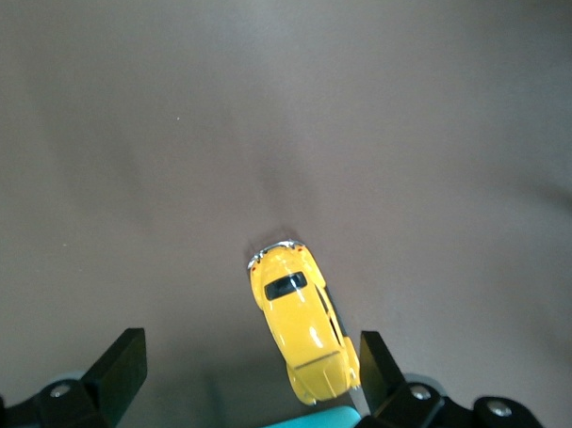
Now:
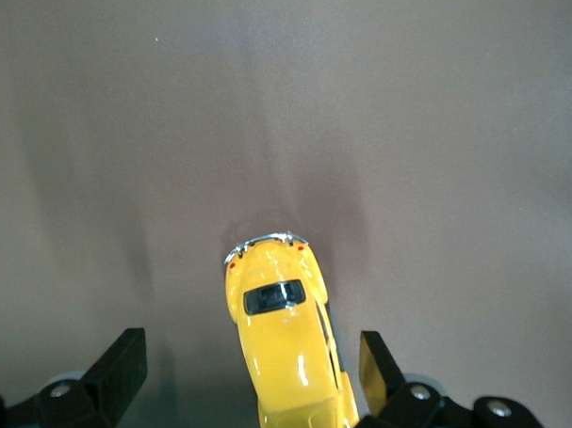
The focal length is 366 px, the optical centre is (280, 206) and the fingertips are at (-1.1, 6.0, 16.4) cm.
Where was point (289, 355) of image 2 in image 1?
[302, 325]
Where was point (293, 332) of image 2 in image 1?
[302, 308]
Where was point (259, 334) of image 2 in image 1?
[279, 313]
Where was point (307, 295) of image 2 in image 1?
[308, 281]
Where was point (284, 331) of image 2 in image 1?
[295, 308]
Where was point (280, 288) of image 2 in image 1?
[289, 279]
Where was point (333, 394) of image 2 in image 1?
[338, 349]
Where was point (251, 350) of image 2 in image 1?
[275, 327]
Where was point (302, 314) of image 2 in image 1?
[306, 295]
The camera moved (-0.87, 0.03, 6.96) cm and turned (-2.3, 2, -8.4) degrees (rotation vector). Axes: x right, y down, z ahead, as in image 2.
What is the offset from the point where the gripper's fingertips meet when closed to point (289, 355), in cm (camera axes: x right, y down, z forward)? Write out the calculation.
Same point in image 1: (302, 325)
Lens distortion: small
Without the rotation = (302, 325) rotated by (2.3, -2, 8.4) degrees = (273, 310)
Parallax in y = 310 - 355 = -45 px
Pixels from centre = 310 - 206 = 104 px
Depth = (focal length · move down - pixels from centre · move ahead) / parallax = (366 · 0.03 - 104 · 6.96) / (-45) = (10.98 - 723.84) / (-45) = -712.86 / (-45) = 15.8 cm
Right of the camera = (x - centre x) · depth / focal length = (289 - 280) · 15.8 / 366 = 0.4 cm
Down from the camera = (y - centre y) · depth / focal length = (355 - 206) · 15.8 / 366 = 6.4 cm
From the fingertips = (right, down, depth) - fingertips = (0.4, 6.4, 15.8) - (-1.1, 6.0, 16.4) = (1.5, 0.4, -0.6) cm
Is that point where the fingertips would close? yes
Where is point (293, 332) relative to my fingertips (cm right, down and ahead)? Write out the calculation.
Same point in image 1: (302, 308)
Lens distortion: small
Without the rotation = (302, 308) rotated by (2.3, -2, 8.4) degrees = (275, 293)
Parallax in y = 293 - 332 = -39 px
Pixels from centre = 293 - 206 = 87 px
Depth = (focal length · move down - pixels from centre · move ahead) / parallax = (366 · 0.03 - 87 · 6.96) / (-39) = (10.98 - 605.52) / (-39) = -594.54 / (-39) = 15.2 cm
Right of the camera = (x - centre x) · depth / focal length = (293 - 280) · 15.2 / 366 = 0.5 cm
Down from the camera = (y - centre y) · depth / focal length = (332 - 206) · 15.2 / 366 = 5.2 cm
From the fingertips = (right, down, depth) - fingertips = (0.5, 5.2, 15.2) - (-1.1, 6.0, 16.4) = (1.6, -0.8, -1.2) cm
Is that point where the fingertips would close? yes
